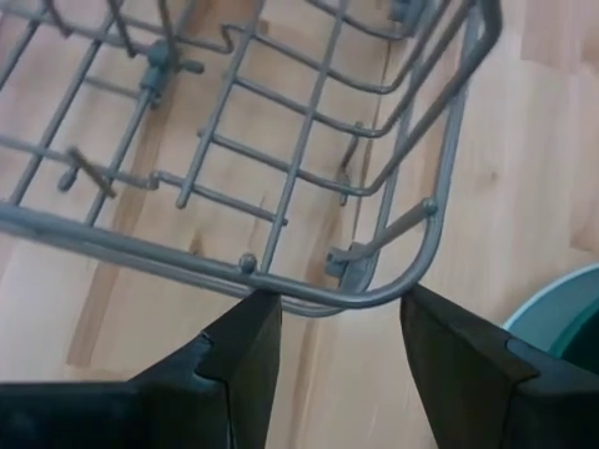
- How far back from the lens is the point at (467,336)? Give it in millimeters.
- 72 mm.
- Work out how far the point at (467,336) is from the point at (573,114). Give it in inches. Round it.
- 10 in.
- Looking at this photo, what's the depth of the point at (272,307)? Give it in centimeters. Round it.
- 9 cm.
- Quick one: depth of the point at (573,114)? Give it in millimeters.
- 265 mm.
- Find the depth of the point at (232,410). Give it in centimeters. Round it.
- 6 cm.
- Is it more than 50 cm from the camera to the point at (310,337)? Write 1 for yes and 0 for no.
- 0
